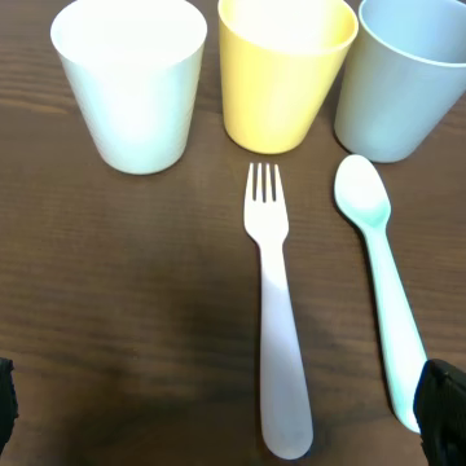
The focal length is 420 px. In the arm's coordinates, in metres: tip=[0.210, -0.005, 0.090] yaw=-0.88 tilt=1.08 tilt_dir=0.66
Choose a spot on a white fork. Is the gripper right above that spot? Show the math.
White fork: pixel (282, 388)
Spot straight below the gripper: (192, 453)
Gap right in the picture: about 0.041 m
Gap up in the picture: about 0.027 m
Picture right, in the arm's axes = (cos(yaw), sin(yaw)) = (cos(-0.88), sin(-0.88)) = (0.637, -0.771)
Picture up, in the arm's axes = (-sin(yaw), cos(yaw)) = (0.771, 0.637)
Move = gap right * picture right + gap up * picture up = 0.041 * (0.637, -0.771) + 0.027 * (0.771, 0.637) = (0.047, -0.014) m
New position = tip + move = (0.210, -0.005) + (0.047, -0.014) = (0.257, -0.019) m
Distance to move = sqrt(0.047^2 + (-0.014)^2) = 0.049 m
Lined up (within 0.02 m)? 0.049 >= 0.02, so no
